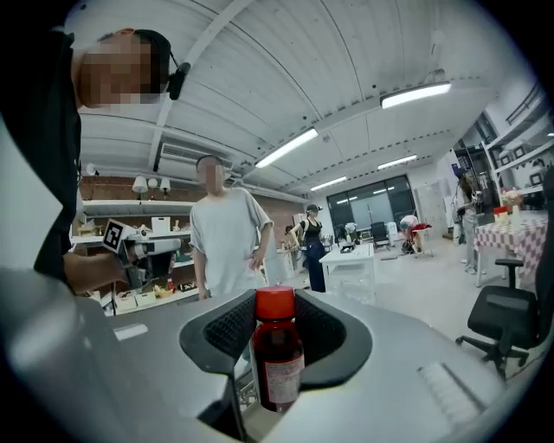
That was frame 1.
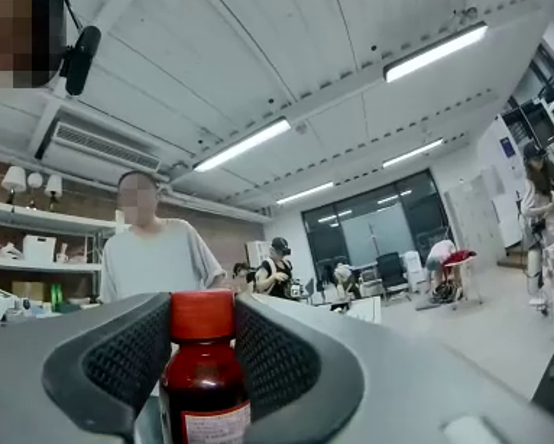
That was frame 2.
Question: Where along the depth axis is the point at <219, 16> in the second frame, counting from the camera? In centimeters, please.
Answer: Roughly 107 centimeters.

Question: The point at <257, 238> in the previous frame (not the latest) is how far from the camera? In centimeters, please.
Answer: Its depth is about 99 centimeters.

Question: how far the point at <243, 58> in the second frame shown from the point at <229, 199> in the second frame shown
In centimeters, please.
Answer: Just about 337 centimeters.

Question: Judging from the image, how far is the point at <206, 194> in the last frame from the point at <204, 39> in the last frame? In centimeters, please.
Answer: Approximately 327 centimeters.

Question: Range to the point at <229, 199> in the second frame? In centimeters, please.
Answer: Approximately 465 centimeters.

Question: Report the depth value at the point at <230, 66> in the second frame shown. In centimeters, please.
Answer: Approximately 155 centimeters.

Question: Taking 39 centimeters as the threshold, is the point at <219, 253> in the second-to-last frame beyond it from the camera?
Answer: yep

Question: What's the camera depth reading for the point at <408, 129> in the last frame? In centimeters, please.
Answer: Maybe 355 centimeters.

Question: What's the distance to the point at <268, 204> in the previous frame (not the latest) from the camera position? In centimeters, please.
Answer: 411 centimeters.

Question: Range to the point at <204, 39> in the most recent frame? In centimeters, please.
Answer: The depth is 120 centimeters.

